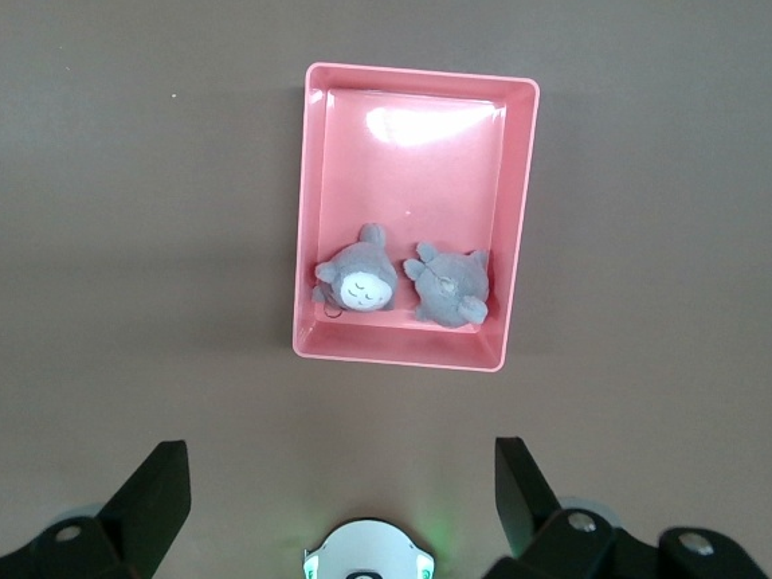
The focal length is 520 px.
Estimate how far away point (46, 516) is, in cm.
75.8
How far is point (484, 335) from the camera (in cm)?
65.4
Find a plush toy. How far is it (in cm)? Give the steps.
Position in the image: (451, 284)
Edge pixels: (415, 285), (488, 285)
Size in the image = 488 - 415 = 73 px
Actual size ≈ 8.6 cm
Distance = focal length × actual size / size in the image = 520 × 8.6 / 73 = 61.3 cm
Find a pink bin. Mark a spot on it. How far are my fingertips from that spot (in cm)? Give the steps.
Where the fingertips would meet: at (341, 448), depth ≈ 16.4 cm
Pink bin: at (419, 155), depth ≈ 64.2 cm
Ahead = object depth - fingertip depth = 64.2 - 16.4 = 47.8 cm
Right of the fingertips ≈ 6.4 cm
Down from the fingertips ≈ -18.8 cm
Straight-line distance = √(ahead² + right² + down²) = √(47.8² + 6.4² + (-18.8)²) = 51.8 cm
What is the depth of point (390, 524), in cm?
74.4
